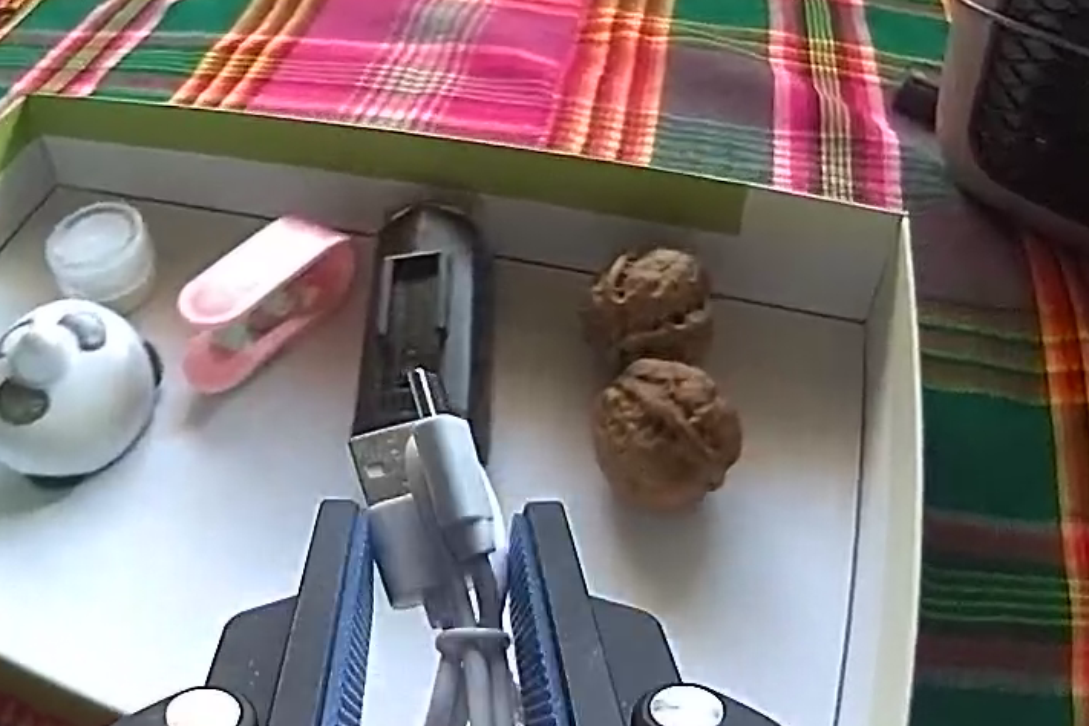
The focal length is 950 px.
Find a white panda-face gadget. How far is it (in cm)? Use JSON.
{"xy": [63, 394], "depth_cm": 19.4}
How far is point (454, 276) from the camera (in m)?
0.204
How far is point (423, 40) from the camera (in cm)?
31.8
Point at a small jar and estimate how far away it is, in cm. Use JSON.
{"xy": [101, 253], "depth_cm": 22.6}
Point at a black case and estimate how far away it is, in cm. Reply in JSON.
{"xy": [431, 310], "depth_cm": 19.8}
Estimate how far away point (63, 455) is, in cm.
19.2
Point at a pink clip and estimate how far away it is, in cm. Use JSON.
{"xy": [270, 302], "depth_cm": 21.2}
